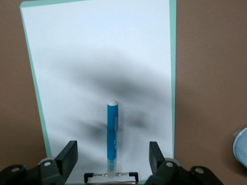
### the marker near (112, 131) less than 200 millimetres from the end effector fingertips
[1] No
[2] Yes
2

